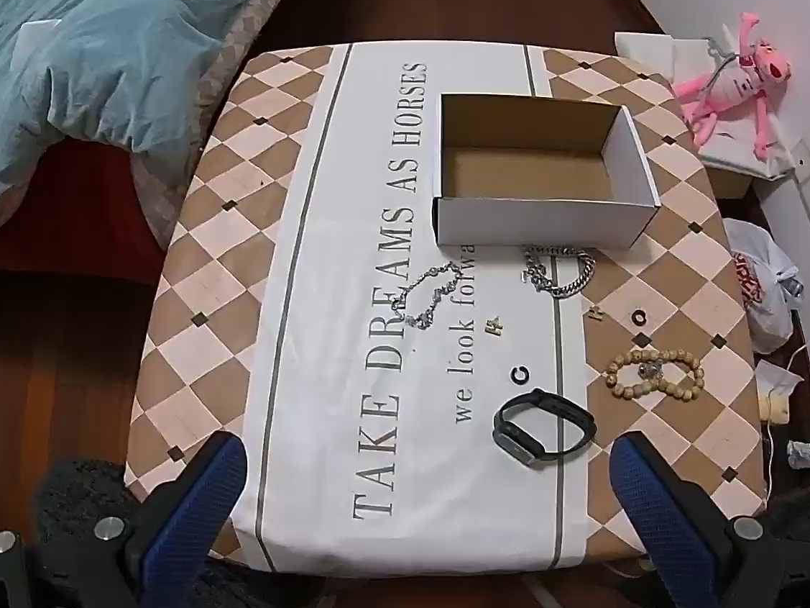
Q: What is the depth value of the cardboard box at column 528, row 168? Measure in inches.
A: Estimated at 16.2 in.
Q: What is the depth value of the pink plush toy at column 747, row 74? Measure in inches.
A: Estimated at 26.5 in.
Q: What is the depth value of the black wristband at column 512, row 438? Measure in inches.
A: Estimated at 11.9 in.
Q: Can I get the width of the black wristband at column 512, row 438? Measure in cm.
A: Looks like 7.0 cm.
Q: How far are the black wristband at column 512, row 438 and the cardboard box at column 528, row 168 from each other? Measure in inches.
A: roughly 10.1 in
